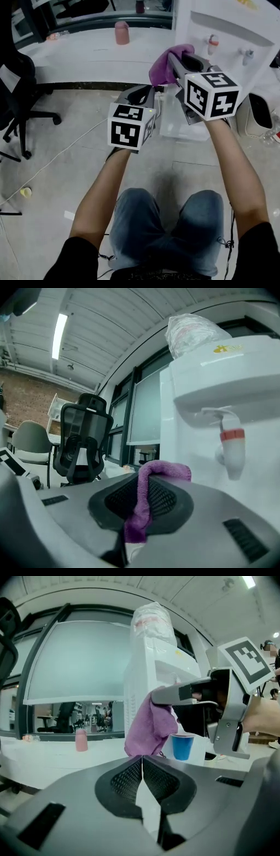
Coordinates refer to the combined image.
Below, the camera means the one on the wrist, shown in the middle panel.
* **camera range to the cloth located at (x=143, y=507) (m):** 0.085
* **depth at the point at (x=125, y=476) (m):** 0.093
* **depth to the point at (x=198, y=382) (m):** 0.092
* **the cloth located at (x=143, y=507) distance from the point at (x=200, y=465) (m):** 0.100
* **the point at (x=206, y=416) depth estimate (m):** 0.106
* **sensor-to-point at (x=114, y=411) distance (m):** 2.055
